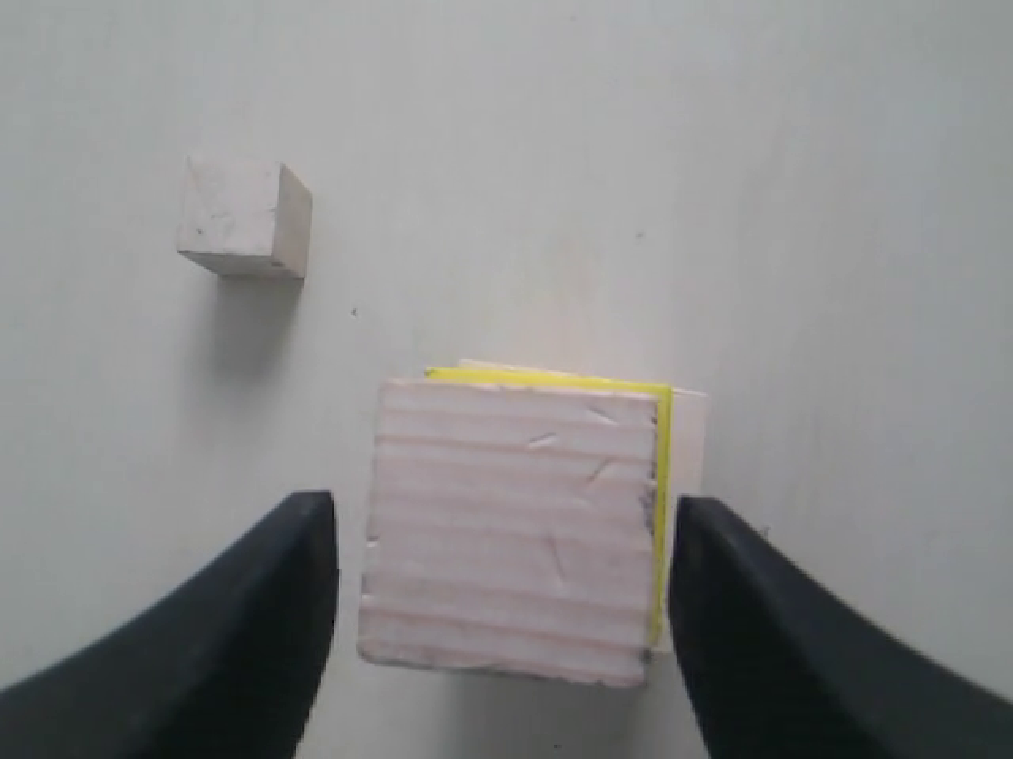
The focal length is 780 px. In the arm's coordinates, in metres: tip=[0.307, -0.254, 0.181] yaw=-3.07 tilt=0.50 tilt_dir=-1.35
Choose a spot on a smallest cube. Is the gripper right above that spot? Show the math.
Smallest cube: at (247, 209)
Going straight down, the gripper lands at: (519, 540)
Gap right in the picture ≈ -0.115 m
Gap up in the picture ≈ 0.108 m
Picture right, in the arm's axes = (cos(yaw), sin(yaw)) = (cos(-3.07), sin(-3.07)) = (-0.997, -0.072)
Picture up, in the arm's axes = (-sin(yaw), cos(yaw)) = (0.072, -0.997)
Move = gap right × picture right + gap up × picture up = -0.115 × (-0.997, -0.072) + 0.108 × (0.072, -0.997) = (0.122, -0.099) m
Goal = tip + move = (0.307, -0.254) + (0.122, -0.099) = (0.429, -0.353) m
Distance to move = √(0.122² + (-0.099)²) = 0.157 m
Lined up (within 0.02 m)? 0.157 ≥ 0.02, so no
